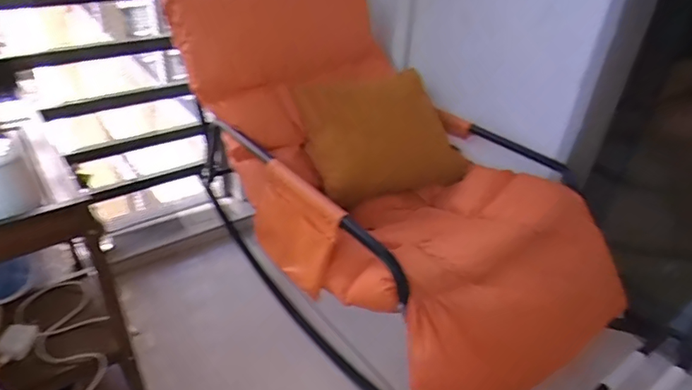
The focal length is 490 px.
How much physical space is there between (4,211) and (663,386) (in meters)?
1.217

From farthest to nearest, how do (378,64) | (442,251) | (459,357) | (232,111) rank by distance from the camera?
(378,64)
(232,111)
(442,251)
(459,357)

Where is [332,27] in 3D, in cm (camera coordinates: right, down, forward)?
(-3.9, -49.8, 144.7)

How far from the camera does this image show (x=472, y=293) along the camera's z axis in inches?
35.74

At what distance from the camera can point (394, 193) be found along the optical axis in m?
1.304

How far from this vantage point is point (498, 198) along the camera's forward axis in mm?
1189

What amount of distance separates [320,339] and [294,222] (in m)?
0.399

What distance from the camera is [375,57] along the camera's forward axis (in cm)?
142.4

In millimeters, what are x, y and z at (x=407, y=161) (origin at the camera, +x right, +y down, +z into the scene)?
(166, -91, 1328)

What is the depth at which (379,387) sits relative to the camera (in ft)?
3.768

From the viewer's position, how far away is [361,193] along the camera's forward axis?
4.373 ft

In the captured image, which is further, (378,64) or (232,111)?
(378,64)

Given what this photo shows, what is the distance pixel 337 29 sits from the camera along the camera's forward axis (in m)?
1.445

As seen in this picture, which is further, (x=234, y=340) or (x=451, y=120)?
(x=234, y=340)

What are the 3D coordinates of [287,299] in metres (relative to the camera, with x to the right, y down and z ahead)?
(-0.180, 0.319, 1.492)

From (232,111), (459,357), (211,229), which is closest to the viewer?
(459,357)

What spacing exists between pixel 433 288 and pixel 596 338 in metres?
0.519

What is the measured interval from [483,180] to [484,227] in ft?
0.727

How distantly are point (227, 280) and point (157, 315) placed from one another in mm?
281

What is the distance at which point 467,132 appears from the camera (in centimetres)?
142.1

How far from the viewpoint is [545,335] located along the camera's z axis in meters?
1.135

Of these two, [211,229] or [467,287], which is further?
[211,229]

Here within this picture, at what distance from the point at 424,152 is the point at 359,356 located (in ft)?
1.817
